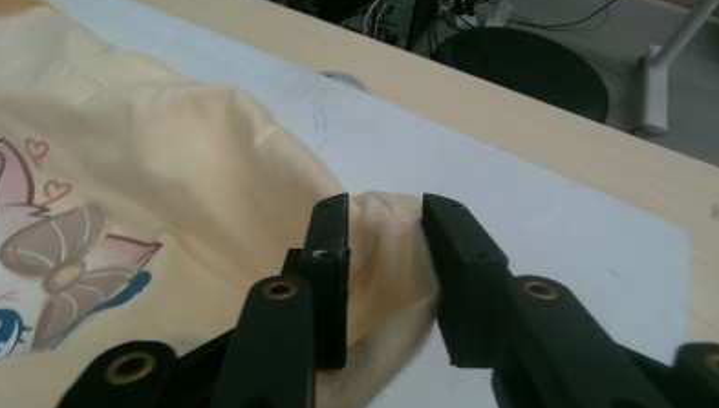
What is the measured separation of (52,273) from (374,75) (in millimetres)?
230

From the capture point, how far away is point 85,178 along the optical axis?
19.5 centimetres

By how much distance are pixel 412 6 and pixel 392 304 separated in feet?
4.59

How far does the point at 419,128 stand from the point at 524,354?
19.8 cm

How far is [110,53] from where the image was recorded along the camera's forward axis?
206 millimetres

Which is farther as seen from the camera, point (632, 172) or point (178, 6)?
point (178, 6)

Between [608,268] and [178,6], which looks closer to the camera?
[608,268]

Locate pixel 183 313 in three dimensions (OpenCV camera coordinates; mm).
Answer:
(-73, 46, 163)

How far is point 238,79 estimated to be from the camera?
0.26 meters

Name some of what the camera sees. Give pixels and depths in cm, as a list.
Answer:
- shirt [143, 152]: 17.7 cm

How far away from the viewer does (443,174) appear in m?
0.23

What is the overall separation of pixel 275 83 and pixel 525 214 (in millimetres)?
173

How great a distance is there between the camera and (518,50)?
28.68 inches

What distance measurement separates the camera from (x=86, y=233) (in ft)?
0.60

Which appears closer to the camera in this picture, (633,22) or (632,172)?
(632,172)

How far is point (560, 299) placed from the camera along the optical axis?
0.220 ft

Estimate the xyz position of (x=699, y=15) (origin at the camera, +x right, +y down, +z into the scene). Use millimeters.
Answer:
(1000, -555, 1196)

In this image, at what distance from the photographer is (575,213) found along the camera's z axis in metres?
0.21
